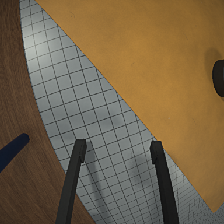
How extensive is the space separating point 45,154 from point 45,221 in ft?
2.685

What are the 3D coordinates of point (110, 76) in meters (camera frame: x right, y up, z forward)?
(-0.001, 0.031, 0.120)

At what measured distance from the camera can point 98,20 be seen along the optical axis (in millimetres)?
111

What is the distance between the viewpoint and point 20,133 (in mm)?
934

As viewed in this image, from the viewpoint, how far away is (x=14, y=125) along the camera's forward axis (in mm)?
915

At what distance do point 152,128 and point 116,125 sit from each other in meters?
0.037

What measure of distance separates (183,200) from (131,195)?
100 millimetres

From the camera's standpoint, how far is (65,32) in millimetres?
106

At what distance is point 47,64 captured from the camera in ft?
0.352

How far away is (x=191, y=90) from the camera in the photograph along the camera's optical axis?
143mm

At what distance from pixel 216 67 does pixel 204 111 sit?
62 mm

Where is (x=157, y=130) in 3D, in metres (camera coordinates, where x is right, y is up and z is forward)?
(0.046, -0.019, 0.137)

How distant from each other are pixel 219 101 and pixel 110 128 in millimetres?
159

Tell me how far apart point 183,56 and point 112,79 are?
8.8 centimetres

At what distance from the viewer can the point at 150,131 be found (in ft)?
0.444

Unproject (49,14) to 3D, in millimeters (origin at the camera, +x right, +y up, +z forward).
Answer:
(-58, 90, 100)

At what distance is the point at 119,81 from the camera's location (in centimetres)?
12.2

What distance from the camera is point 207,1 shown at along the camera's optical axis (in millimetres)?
140
